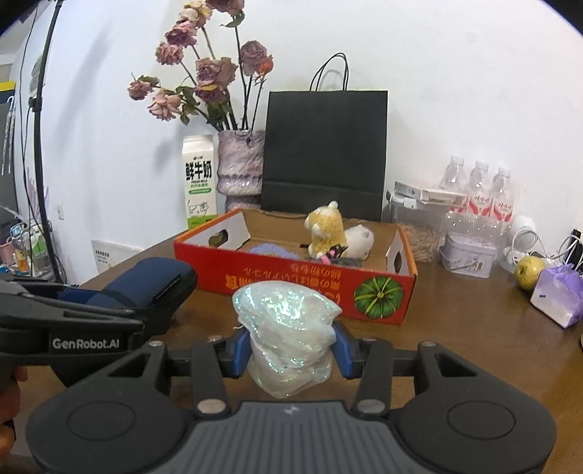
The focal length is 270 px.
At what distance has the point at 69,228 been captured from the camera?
1101 mm

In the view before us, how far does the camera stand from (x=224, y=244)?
1.594 feet

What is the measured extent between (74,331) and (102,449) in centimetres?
7.1

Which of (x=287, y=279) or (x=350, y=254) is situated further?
(x=350, y=254)

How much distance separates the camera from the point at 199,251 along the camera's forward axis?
35.0 cm

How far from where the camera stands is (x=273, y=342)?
0.119m

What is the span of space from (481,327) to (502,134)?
455 millimetres

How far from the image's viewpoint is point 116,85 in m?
0.698

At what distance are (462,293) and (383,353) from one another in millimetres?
396

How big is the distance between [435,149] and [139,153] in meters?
0.896

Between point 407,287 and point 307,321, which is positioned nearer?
point 307,321

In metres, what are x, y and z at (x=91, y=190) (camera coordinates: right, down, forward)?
(-0.890, -0.321, 0.926)

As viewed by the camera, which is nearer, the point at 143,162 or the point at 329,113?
the point at 329,113

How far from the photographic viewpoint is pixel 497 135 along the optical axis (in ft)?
1.416

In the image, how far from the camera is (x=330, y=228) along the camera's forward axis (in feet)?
1.371

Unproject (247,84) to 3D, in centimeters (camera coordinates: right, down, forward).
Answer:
(-9.0, -35.5, 44.8)

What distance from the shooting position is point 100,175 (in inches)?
34.55

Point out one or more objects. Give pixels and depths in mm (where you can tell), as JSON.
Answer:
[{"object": "shiny iridescent plastic bag", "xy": [288, 321], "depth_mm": 120}, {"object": "box", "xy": [293, 278]}]
